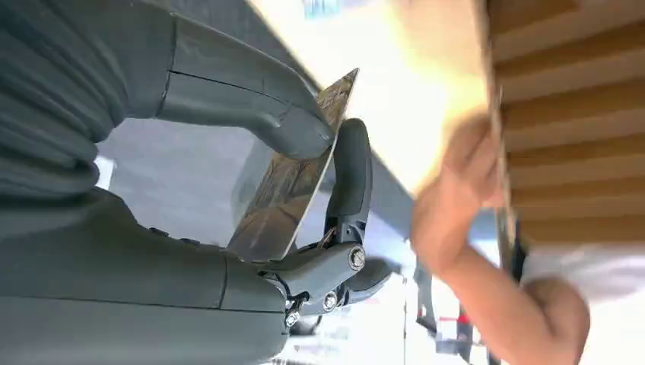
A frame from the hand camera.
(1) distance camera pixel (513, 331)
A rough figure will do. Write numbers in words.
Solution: Forty-nine centimetres.
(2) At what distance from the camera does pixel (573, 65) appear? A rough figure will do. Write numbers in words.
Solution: Fourteen centimetres.
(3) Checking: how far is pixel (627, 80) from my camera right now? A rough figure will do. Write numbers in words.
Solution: Fourteen centimetres.
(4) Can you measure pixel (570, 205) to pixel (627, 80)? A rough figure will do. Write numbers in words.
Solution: Seven centimetres.
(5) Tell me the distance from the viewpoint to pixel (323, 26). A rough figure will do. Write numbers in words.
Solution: Twenty-four centimetres.
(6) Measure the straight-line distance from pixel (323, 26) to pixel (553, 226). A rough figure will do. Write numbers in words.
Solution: Twenty centimetres.
